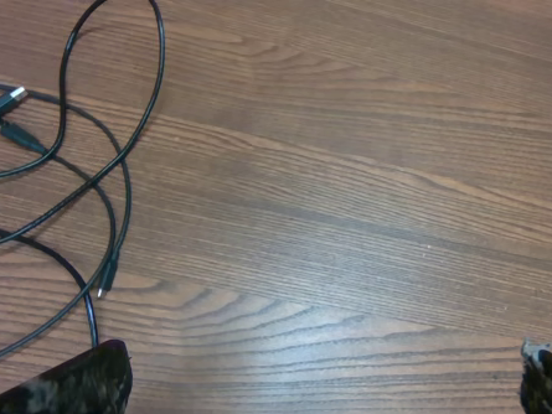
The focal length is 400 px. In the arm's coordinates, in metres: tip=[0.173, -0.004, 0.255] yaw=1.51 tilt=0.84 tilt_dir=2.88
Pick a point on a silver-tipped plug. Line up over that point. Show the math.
Silver-tipped plug: at (13, 94)
Where the gripper would land: (262, 373)
Offset right in the image ~ -0.241 m
Offset up in the image ~ 0.235 m
Image right, in the arm's axes = (cos(yaw), sin(yaw)) = (cos(1.51), sin(1.51)) = (0.061, 0.998)
Image up, in the arm's axes = (-sin(yaw), cos(yaw)) = (-0.998, 0.061)
Move = offset right * image right + offset up * image up = -0.241 * (0.061, 0.998) + 0.235 * (-0.998, 0.061) = (-0.249, -0.226) m
Goal = tip + move = (0.173, -0.004) + (-0.249, -0.226) = (-0.076, -0.230) m
Distance to move = sqrt((-0.249)**2 + (-0.226)**2) = 0.336 m
Lined up before moving (within 0.02 m)? 0.336 >= 0.02, so no
